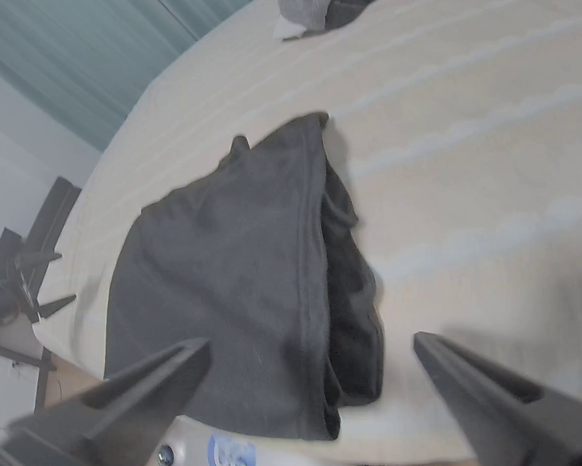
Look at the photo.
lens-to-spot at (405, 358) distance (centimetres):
11
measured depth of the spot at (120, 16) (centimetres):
113
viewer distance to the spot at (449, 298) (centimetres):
11
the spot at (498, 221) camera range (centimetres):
11
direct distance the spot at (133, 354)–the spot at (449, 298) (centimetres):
27
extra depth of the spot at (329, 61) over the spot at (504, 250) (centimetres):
16
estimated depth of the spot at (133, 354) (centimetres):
22
